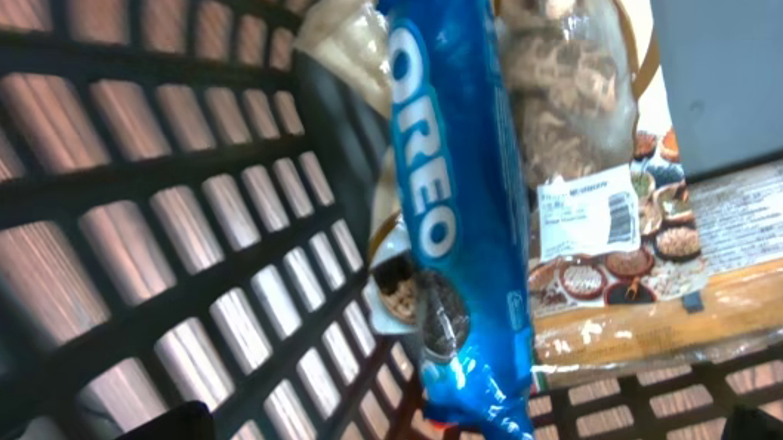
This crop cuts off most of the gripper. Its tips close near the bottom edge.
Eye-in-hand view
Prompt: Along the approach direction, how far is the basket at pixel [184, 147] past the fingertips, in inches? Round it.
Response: 4 inches

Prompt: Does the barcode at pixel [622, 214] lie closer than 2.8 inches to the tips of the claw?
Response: no

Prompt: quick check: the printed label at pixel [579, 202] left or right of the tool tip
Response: right

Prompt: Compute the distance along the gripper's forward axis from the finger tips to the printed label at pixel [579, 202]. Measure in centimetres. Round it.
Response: 12 centimetres

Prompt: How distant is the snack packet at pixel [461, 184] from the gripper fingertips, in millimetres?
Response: 98 millimetres

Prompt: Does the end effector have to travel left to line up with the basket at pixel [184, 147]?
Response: yes

